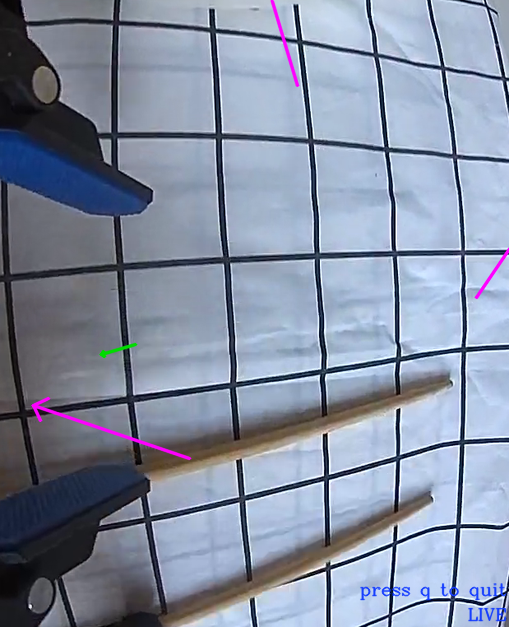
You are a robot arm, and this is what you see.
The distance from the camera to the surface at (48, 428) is 16.0 centimetres.
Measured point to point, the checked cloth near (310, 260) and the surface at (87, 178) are 11.5 centimetres apart.
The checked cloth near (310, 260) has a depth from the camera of 19.7 centimetres.
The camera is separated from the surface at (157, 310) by 17.3 centimetres.
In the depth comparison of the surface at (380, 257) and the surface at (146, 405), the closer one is the surface at (146, 405).
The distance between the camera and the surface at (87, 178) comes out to 9.6 centimetres.
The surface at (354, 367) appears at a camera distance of 20.7 centimetres.
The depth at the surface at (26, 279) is 15.4 centimetres.
